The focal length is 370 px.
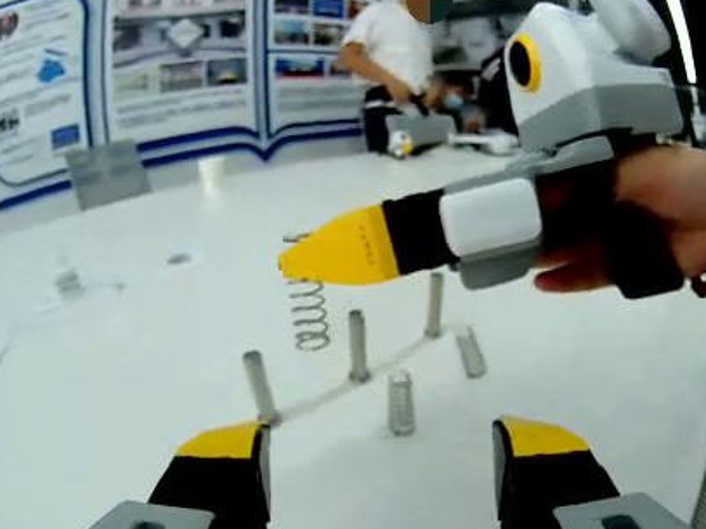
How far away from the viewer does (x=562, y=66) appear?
0.351 ft

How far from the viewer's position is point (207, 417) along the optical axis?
233 mm

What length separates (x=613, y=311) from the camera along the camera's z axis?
1.040 ft

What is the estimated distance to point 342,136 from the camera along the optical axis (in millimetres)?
2618

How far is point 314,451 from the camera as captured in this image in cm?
20.8

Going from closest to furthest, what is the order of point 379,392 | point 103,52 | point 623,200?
point 623,200 → point 379,392 → point 103,52

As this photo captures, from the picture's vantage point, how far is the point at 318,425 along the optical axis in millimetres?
229

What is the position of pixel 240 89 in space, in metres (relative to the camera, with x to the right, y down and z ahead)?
(-0.716, -1.079, 2.032)

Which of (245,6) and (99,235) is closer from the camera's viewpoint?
(99,235)

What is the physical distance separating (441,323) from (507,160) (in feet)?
3.642

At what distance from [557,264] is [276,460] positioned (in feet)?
0.636

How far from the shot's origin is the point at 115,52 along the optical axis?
1474mm

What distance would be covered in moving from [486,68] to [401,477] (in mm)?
2505

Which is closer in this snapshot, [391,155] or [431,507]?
[431,507]

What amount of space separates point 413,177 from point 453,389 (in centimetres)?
74.0

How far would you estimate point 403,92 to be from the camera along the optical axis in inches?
57.55

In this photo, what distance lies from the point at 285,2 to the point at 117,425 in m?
2.534

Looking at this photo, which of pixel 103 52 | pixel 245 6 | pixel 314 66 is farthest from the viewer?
pixel 314 66

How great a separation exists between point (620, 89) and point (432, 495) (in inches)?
8.47

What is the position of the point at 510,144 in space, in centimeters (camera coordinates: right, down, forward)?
(63.1, -48.0, 132.7)

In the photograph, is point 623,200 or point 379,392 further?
point 379,392

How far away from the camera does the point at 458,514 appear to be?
6.28 inches

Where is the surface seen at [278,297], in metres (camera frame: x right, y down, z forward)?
(-0.080, 0.035, 0.387)
